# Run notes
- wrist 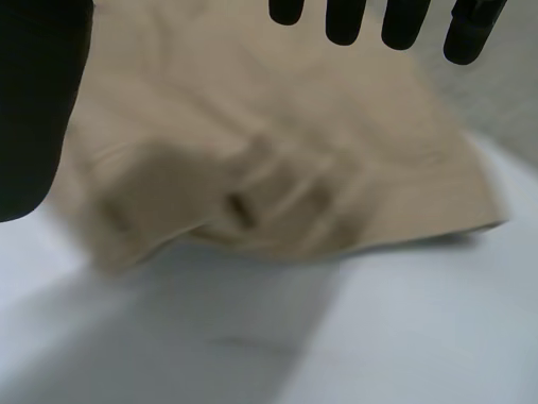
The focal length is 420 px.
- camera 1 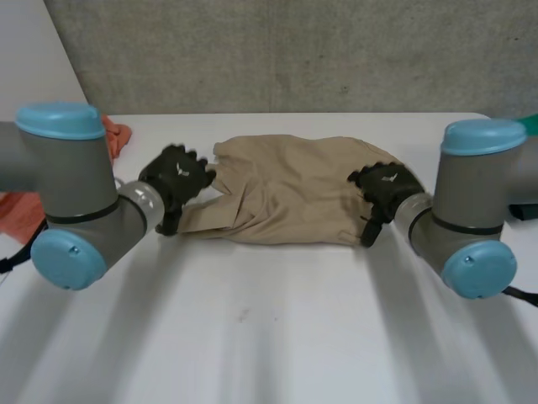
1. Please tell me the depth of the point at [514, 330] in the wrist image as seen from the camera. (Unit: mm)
262 mm
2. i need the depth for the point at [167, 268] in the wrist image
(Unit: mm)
185 mm
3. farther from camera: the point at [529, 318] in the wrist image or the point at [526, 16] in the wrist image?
the point at [526, 16] in the wrist image
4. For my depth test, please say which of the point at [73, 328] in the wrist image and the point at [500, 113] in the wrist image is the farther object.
the point at [500, 113] in the wrist image
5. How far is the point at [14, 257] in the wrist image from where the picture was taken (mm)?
161 mm
